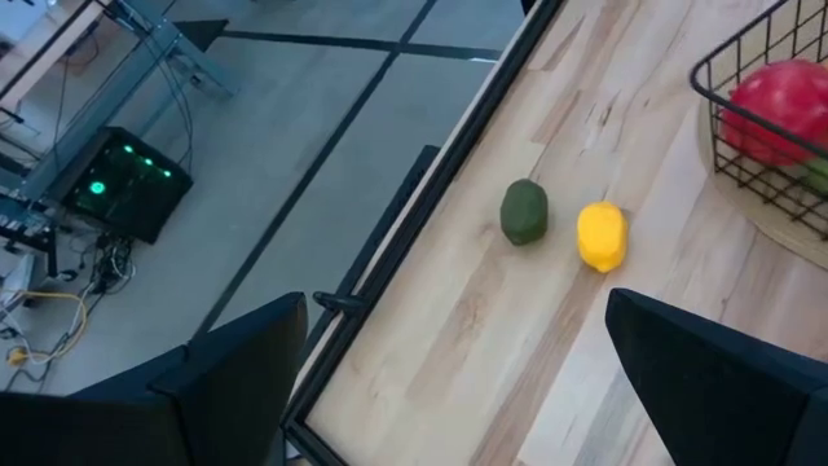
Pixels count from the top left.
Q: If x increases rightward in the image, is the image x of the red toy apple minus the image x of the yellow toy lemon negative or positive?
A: positive
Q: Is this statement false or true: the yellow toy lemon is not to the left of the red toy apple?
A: false
